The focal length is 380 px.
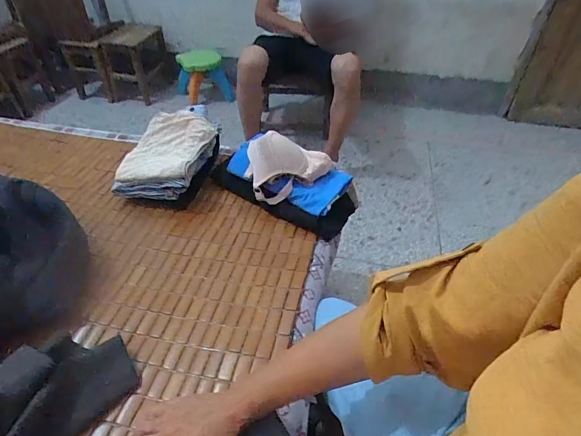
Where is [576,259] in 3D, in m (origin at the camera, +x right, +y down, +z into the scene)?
(0.165, 0.024, 0.219)

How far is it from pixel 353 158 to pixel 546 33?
4.058 ft

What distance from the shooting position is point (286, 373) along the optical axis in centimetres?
40.8

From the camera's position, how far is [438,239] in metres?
1.442

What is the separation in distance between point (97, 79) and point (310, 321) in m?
2.041

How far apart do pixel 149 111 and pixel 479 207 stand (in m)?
1.769

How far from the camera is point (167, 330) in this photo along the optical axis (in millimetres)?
583

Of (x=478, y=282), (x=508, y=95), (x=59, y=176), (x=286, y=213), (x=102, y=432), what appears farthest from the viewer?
(x=508, y=95)

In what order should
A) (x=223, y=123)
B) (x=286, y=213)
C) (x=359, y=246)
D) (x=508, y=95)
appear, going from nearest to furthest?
(x=286, y=213) < (x=359, y=246) < (x=223, y=123) < (x=508, y=95)

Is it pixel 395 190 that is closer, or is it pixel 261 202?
pixel 261 202

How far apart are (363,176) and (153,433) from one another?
1415 mm

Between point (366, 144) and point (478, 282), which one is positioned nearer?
point (478, 282)

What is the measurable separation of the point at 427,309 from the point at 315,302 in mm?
304

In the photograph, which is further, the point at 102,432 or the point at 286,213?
the point at 286,213

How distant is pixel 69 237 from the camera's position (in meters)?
0.658

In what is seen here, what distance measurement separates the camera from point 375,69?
178.8 centimetres

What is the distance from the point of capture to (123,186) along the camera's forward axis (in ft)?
2.564

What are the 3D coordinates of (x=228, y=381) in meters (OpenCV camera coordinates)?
(-0.085, 0.224, 0.521)

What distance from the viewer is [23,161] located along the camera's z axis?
0.900 meters

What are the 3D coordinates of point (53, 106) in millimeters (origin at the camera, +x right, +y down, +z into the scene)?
(-1249, -588, 2000)

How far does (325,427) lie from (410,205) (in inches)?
41.04

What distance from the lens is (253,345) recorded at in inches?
21.70

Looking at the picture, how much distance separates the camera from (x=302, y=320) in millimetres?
581
